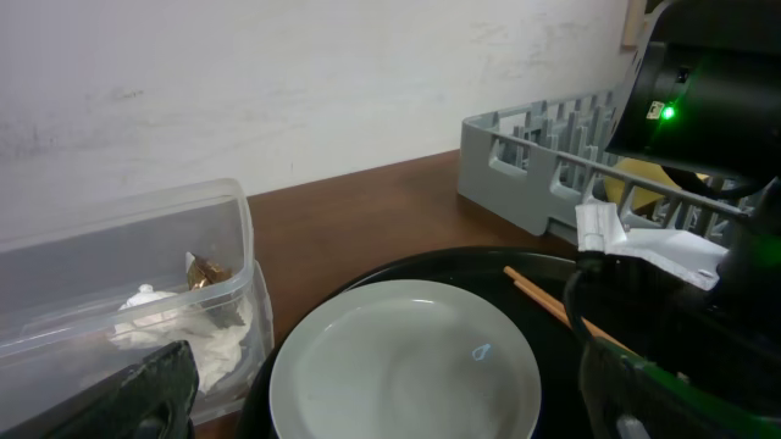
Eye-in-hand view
> tcp to the white tissue located at (183, 323) along the approach axis, how far
Report lengths in millimetres.
About 117 mm.
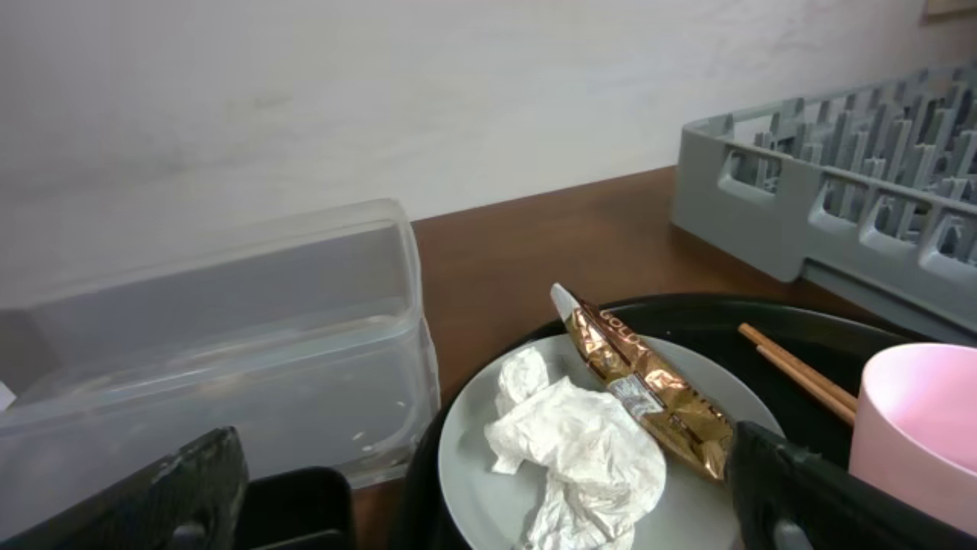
> tcp to the wrapper along the approach axis, how far
Report lengths in millimetres.
About 162 mm.
